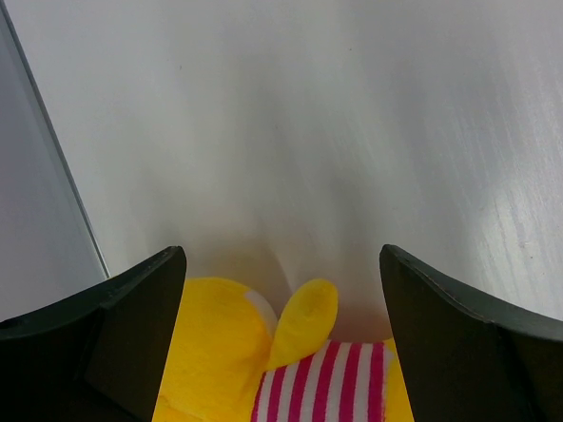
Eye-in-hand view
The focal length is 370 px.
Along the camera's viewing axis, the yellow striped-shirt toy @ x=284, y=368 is 18.0 centimetres out.
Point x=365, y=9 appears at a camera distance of 18.3 centimetres.
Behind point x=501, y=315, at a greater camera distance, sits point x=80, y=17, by 18.0 centimetres.
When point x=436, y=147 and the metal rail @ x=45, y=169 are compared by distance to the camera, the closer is point x=436, y=147.
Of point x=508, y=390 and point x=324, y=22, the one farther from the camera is point x=324, y=22.
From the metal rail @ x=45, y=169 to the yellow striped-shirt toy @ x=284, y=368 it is 31.2 centimetres.
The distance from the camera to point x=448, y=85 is 17.6 centimetres.
